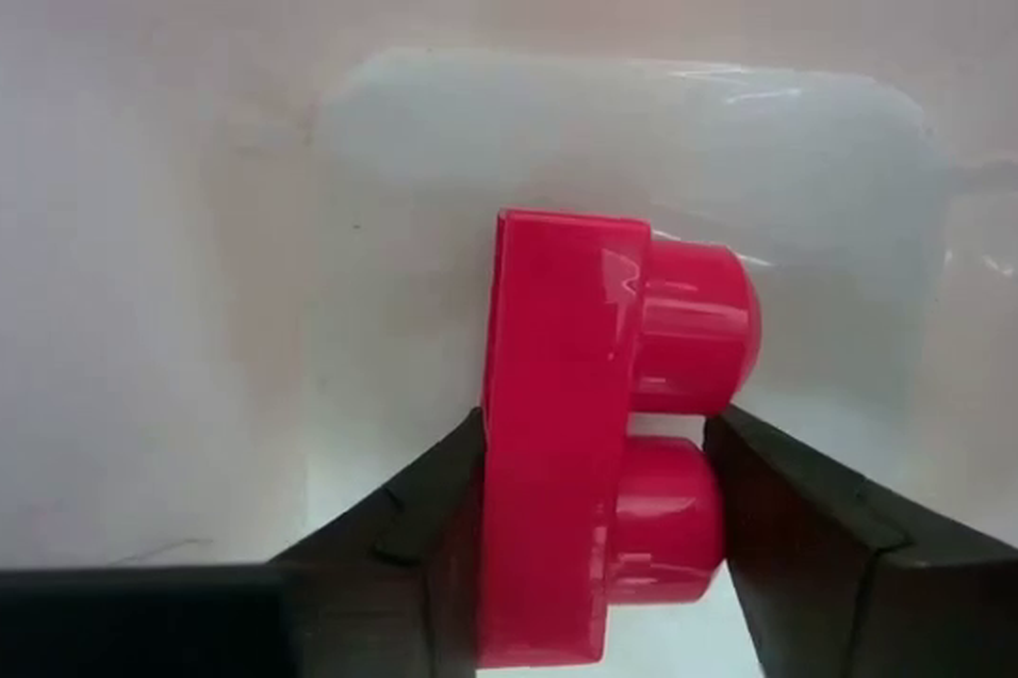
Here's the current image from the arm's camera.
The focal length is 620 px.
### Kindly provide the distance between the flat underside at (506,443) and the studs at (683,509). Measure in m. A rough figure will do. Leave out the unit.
0.03

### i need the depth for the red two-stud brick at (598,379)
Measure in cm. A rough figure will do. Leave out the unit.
8

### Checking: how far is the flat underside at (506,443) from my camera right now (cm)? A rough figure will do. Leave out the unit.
8

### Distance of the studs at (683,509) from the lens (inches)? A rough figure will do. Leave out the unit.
4

